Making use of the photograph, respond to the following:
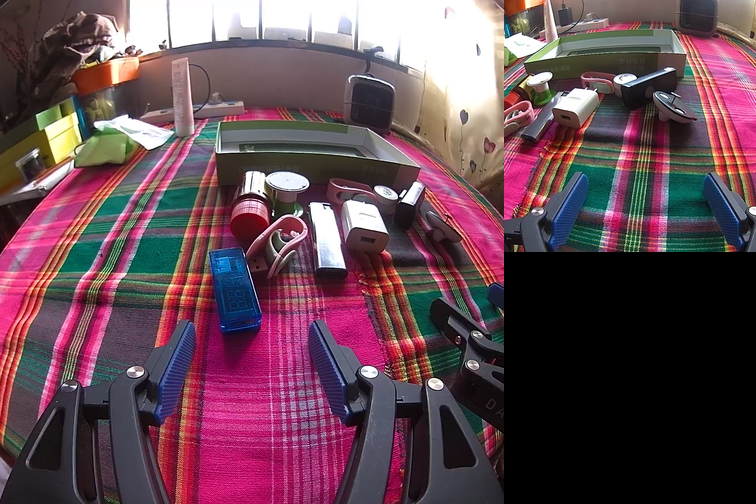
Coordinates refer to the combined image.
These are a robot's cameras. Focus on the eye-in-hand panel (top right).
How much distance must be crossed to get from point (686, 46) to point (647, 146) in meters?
0.29

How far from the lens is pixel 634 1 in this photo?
574mm

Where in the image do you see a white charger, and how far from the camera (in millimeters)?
(576,106), 160 millimeters

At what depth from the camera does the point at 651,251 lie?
0.08m

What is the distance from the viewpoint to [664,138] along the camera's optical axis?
0.15 metres

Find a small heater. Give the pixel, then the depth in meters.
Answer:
(697, 12), 0.382 meters

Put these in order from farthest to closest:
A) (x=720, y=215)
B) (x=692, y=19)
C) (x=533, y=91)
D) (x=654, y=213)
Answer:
(x=692, y=19), (x=533, y=91), (x=654, y=213), (x=720, y=215)

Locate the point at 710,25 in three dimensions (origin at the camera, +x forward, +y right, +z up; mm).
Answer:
(388, 213, 275)

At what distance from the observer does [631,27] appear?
0.51 metres

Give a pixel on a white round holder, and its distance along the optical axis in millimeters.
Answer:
[674, 108], 150 millimeters

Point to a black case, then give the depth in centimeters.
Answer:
(650, 87), 18.0 centimeters

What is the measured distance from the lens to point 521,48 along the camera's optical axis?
370 mm

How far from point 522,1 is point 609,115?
0.72 metres

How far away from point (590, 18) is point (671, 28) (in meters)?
0.28

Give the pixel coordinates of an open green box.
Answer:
[599, 62]

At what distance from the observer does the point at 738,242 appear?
5.2 cm

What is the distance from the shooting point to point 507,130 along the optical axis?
15.9 cm

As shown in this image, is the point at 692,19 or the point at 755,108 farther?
the point at 692,19

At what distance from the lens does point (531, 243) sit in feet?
0.16

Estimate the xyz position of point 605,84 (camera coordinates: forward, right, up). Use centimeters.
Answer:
(20.0, -2.8, 4.8)

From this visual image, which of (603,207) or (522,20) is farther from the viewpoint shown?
(522,20)

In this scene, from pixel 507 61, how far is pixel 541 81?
0.893 feet

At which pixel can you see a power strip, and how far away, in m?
[585, 24], 0.514 m
